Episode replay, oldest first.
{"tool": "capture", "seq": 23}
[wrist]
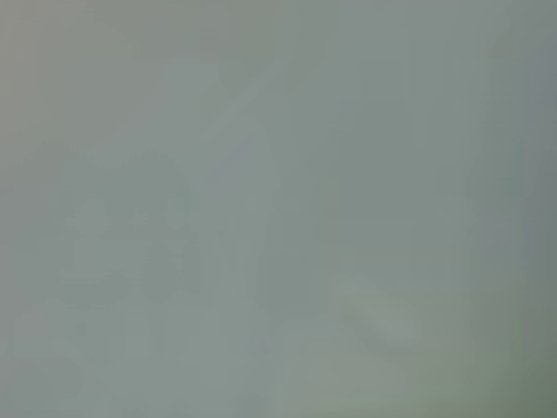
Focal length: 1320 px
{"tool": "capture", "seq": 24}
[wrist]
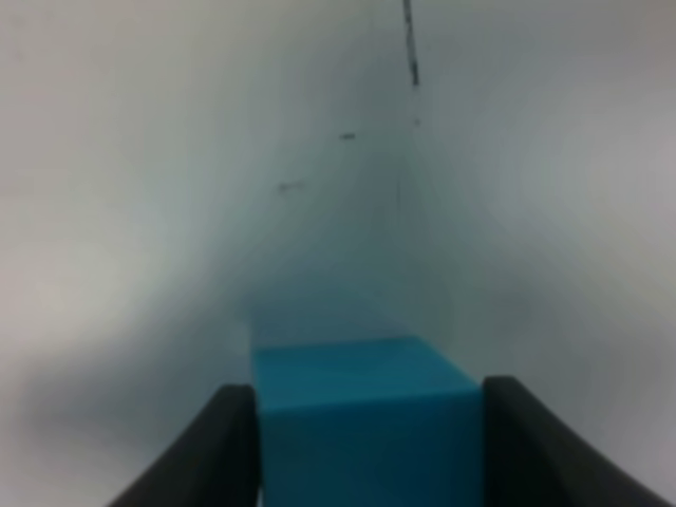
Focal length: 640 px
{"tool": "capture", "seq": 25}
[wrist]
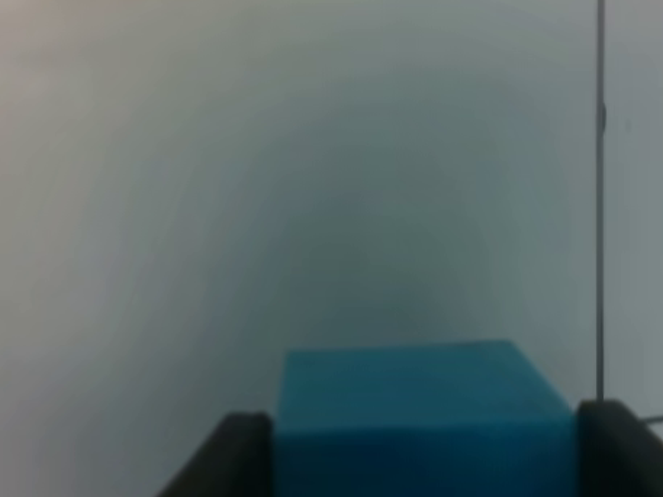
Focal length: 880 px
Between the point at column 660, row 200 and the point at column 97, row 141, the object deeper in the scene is the point at column 660, row 200.
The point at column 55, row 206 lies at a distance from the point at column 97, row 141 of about 1.8 cm.
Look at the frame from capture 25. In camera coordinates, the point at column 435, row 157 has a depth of 23.7 cm.
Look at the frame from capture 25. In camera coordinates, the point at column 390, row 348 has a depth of 22.7 cm.
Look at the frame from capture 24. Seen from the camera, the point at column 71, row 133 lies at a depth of 13.0 cm.
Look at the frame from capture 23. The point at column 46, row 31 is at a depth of 14.4 cm.
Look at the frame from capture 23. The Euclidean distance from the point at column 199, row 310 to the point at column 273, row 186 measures 1.5 cm.
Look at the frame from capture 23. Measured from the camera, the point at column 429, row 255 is 13.4 cm away.
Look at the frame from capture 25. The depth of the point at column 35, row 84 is 21.0 cm.
